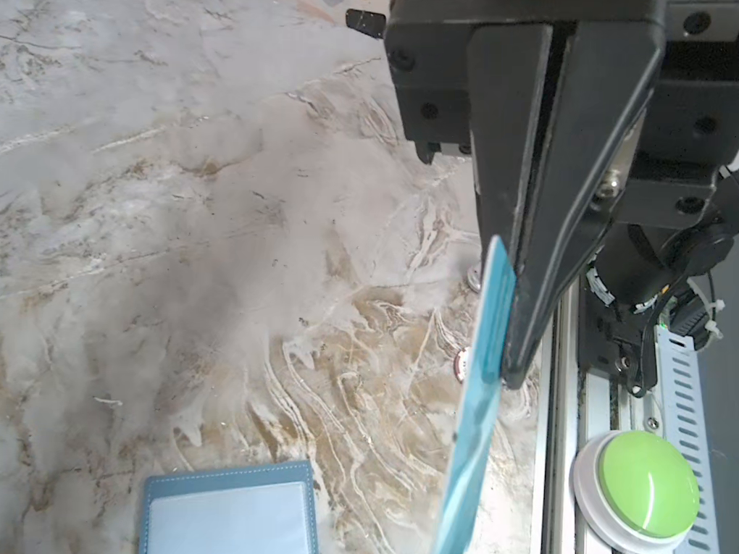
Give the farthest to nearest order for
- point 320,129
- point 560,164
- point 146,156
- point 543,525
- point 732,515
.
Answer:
point 320,129 > point 146,156 > point 732,515 > point 543,525 > point 560,164

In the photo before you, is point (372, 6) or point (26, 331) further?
point (372, 6)

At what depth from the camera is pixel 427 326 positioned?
40.9 centimetres

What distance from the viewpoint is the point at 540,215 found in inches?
4.57

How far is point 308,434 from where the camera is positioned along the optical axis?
0.343 metres

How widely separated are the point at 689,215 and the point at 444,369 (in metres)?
0.254

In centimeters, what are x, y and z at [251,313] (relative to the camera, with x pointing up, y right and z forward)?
(-2.9, -9.2, 38.7)

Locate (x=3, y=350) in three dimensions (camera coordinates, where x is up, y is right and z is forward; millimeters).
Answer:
(-48, -247, 339)

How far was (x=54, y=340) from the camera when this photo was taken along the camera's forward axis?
1.146ft

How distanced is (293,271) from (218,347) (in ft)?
0.284

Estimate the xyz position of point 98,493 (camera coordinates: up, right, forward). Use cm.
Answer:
(-12.7, -16.8, 30.2)

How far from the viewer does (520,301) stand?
4.49 inches

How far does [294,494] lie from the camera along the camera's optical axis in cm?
31.1

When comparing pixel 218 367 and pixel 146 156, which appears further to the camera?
pixel 146 156

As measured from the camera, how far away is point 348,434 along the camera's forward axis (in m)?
0.348

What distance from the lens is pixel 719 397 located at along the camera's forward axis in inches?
16.72

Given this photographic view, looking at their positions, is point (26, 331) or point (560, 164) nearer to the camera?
point (560, 164)

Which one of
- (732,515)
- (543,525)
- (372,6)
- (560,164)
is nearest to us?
(560,164)

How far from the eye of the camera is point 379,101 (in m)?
0.555

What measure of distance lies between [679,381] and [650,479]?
13.0 cm

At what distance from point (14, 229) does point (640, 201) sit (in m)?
0.427

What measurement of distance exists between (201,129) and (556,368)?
0.384 meters

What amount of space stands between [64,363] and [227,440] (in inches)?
4.83
